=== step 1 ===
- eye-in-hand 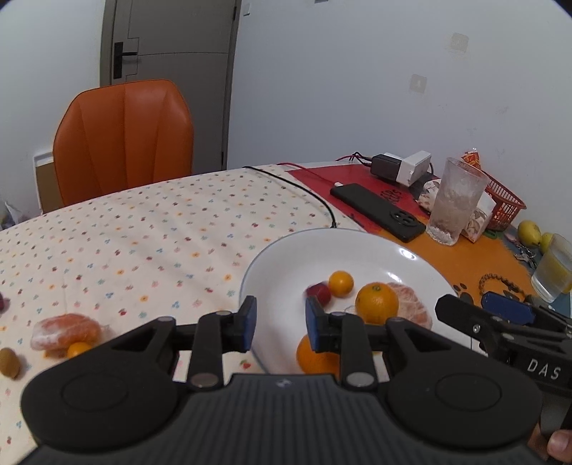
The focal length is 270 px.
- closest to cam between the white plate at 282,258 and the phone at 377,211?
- the white plate
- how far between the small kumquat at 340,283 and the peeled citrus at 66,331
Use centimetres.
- approx. 24 cm
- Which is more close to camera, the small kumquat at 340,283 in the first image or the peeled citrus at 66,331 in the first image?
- the peeled citrus
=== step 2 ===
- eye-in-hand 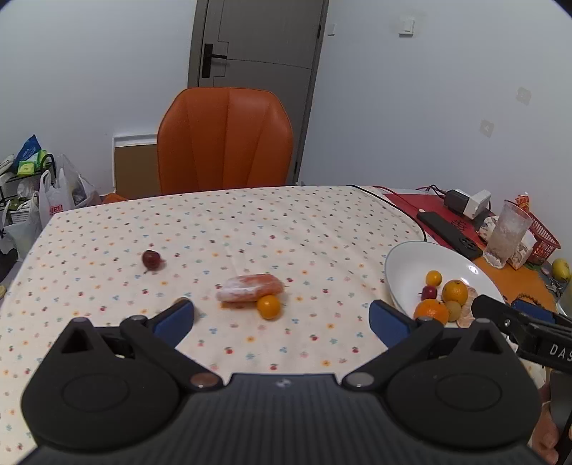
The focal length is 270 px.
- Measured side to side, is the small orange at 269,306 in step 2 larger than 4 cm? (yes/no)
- no
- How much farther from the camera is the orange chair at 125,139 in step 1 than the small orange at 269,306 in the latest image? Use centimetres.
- 46 cm
